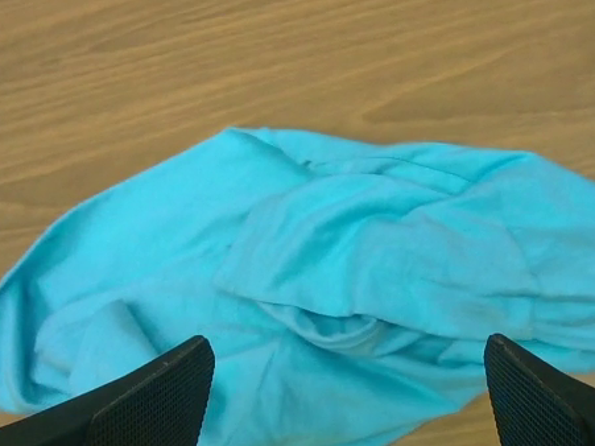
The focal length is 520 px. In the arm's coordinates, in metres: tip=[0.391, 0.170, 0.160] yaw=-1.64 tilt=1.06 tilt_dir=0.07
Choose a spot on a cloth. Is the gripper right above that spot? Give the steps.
Cloth: pixel (346, 273)
Where the gripper would land: (413, 357)
Offset right in the picture ≈ -0.032 m
Offset up in the picture ≈ 0.042 m
Picture right, in the arm's axes = (cos(yaw), sin(yaw)) = (cos(-1.64), sin(-1.64)) = (-0.069, -0.998)
Picture up, in the arm's axes = (-sin(yaw), cos(yaw)) = (0.998, -0.069)
Move = offset right * picture right + offset up * picture up = -0.032 * (-0.069, -0.998) + 0.042 * (0.998, -0.069) = (0.044, 0.029) m
New position = tip + move = (0.391, 0.170) + (0.044, 0.029) = (0.435, 0.199) m
Distance to move = sqrt(0.044^2 + 0.029^2) = 0.053 m
Lined up (within 0.02 m)? 0.053 >= 0.02, so no
